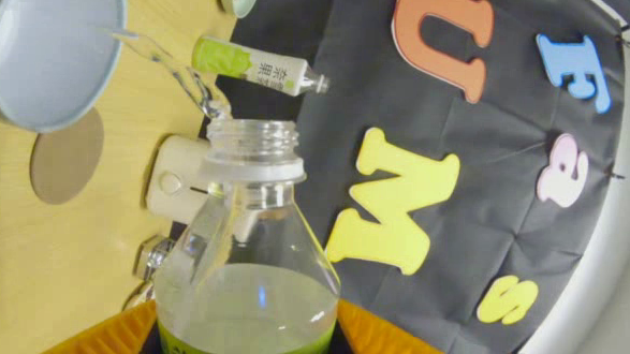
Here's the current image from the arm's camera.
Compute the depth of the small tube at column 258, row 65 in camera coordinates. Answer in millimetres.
492

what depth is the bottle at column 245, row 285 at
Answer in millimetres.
95

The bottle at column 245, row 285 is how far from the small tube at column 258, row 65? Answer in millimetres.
462

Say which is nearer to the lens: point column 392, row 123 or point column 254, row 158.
point column 254, row 158

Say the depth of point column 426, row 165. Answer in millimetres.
828

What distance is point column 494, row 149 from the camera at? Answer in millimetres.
854

